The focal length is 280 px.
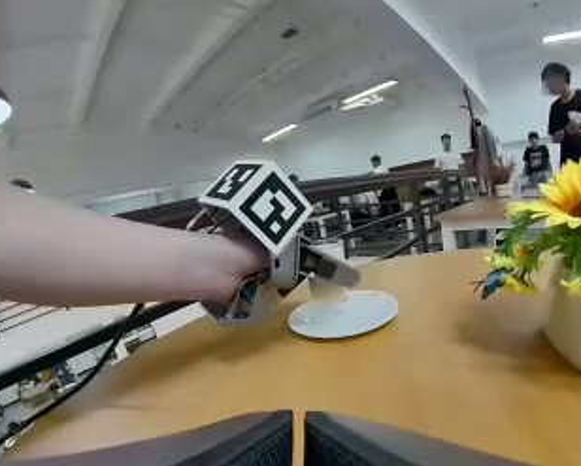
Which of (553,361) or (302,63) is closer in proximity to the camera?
(553,361)

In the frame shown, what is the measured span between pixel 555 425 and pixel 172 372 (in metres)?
0.39

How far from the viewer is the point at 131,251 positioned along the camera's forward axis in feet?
0.79

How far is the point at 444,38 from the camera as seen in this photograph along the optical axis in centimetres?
282.4

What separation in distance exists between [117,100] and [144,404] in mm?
6354

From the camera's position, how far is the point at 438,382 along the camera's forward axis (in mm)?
203

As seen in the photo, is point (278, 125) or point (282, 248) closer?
point (282, 248)

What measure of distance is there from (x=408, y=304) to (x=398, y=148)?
6686mm

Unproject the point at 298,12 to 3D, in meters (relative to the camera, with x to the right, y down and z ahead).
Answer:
(0.087, -3.034, 3.532)

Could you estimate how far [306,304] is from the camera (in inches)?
17.47

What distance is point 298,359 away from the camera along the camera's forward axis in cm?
29.7

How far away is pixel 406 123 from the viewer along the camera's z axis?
6185 mm

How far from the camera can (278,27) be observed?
3.83 m

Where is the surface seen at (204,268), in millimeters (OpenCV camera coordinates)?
(-83, 33, 270)

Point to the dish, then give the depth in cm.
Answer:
(342,314), 38.4 cm

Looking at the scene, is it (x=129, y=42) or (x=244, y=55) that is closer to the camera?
(x=129, y=42)

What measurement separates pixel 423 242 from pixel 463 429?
5.813 ft

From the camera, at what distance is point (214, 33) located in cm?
386.4
